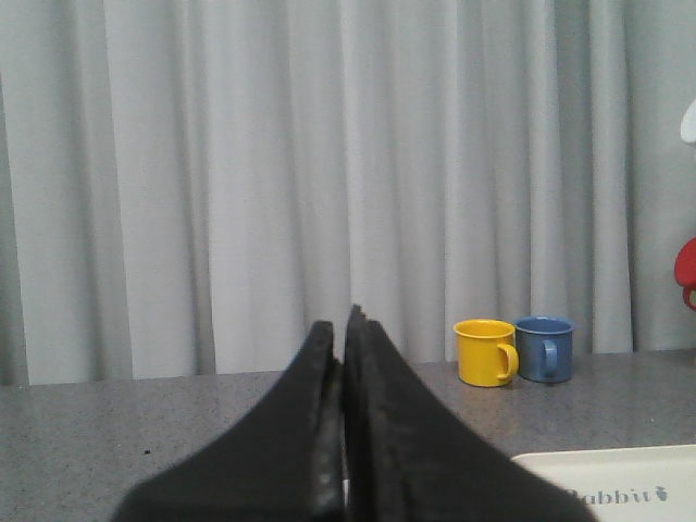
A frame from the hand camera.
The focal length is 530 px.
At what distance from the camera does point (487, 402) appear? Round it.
Approximately 63 centimetres.
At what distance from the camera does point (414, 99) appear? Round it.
Approximately 75 centimetres.
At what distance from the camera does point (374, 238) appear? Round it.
Approximately 76 centimetres.
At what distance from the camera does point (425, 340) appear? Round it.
Approximately 78 centimetres.
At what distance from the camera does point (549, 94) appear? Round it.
Approximately 73 centimetres.
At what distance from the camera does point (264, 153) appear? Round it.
Approximately 74 centimetres.
